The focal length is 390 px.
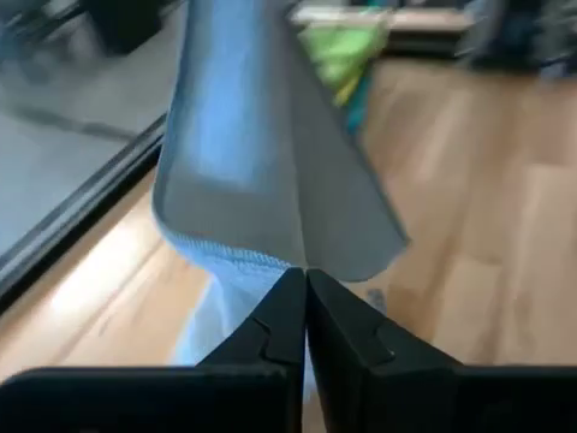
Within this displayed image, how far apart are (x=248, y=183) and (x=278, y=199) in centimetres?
1.5

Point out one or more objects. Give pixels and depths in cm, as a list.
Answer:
- grey towel (261, 156): 16.3 cm

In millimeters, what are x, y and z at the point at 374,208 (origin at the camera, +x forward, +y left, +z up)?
(165, -36, 3)

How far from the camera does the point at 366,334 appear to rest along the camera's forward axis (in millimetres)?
68

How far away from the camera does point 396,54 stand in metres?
0.615

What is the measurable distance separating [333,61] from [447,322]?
36.1cm

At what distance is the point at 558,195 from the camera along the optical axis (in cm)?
37.1

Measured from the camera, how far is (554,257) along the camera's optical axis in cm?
32.6

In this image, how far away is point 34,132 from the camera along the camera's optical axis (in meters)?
2.531

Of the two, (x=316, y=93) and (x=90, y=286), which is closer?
(x=316, y=93)

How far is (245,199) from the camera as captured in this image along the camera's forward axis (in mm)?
162

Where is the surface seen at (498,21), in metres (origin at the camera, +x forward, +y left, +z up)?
(0.519, -0.276, 0.257)

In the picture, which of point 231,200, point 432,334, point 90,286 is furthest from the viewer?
point 90,286

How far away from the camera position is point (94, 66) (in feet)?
10.129

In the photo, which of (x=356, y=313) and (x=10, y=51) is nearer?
(x=356, y=313)

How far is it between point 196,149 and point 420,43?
0.537 m

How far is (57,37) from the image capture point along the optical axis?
10.085ft

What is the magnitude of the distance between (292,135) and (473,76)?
1.565ft
